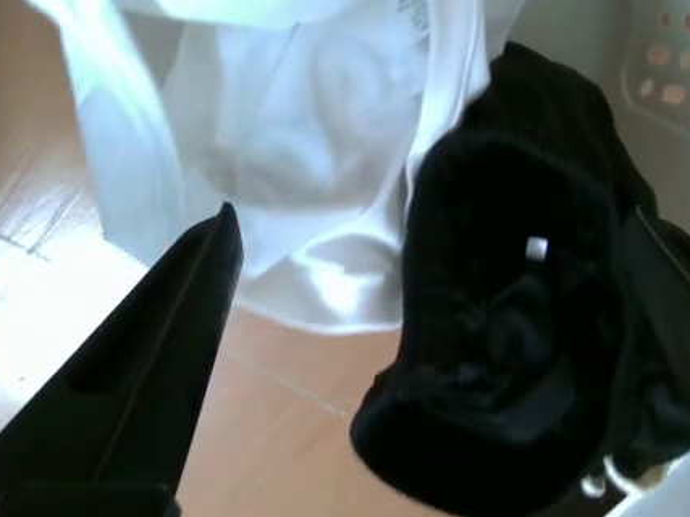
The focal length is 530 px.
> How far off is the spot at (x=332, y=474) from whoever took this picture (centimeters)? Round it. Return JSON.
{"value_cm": 74}
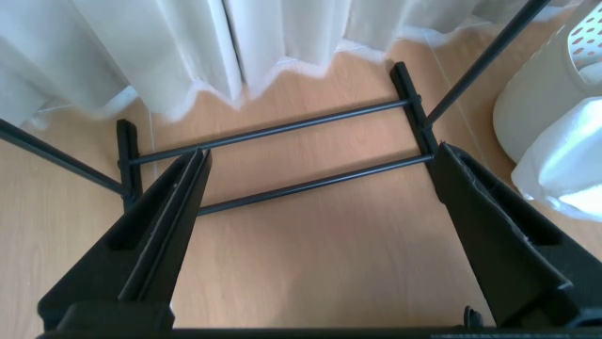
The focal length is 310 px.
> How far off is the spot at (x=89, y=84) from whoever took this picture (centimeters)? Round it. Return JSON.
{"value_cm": 71}
